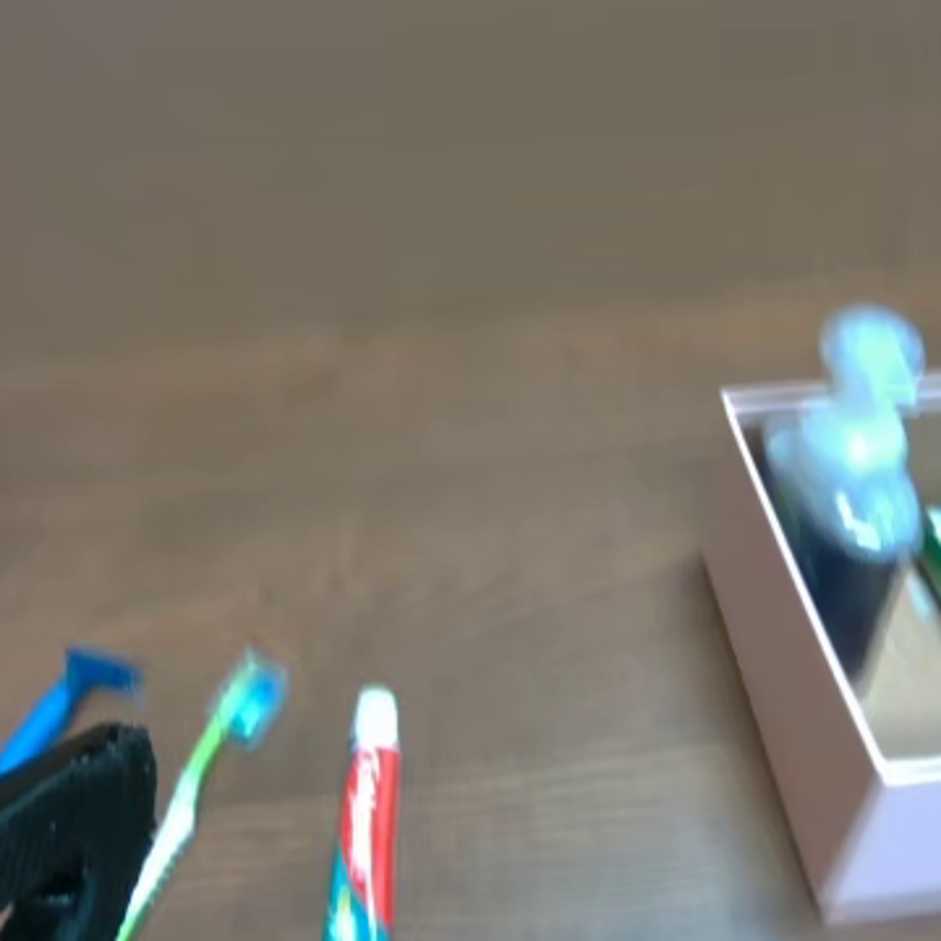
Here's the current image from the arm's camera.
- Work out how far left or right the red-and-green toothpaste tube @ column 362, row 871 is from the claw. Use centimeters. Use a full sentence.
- Laterally, the red-and-green toothpaste tube @ column 362, row 871 lies away from the gripper tips by 7.3cm left.
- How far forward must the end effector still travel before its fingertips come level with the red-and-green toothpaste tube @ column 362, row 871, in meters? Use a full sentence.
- Measured along the approach axis, the fingertips are short of the red-and-green toothpaste tube @ column 362, row 871 by 0.148m.
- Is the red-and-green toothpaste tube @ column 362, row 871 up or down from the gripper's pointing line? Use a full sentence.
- To aim directly at the red-and-green toothpaste tube @ column 362, row 871, the end effector must shift, in its own frame, down.
